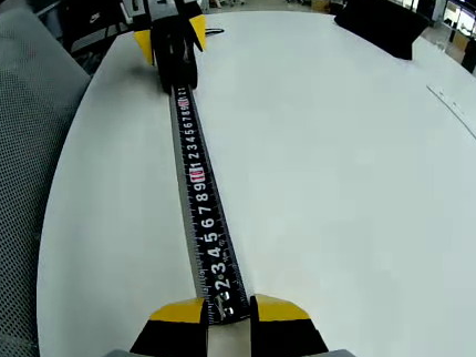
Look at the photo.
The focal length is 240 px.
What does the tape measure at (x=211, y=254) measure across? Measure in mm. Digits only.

27

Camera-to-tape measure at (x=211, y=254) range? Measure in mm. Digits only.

132

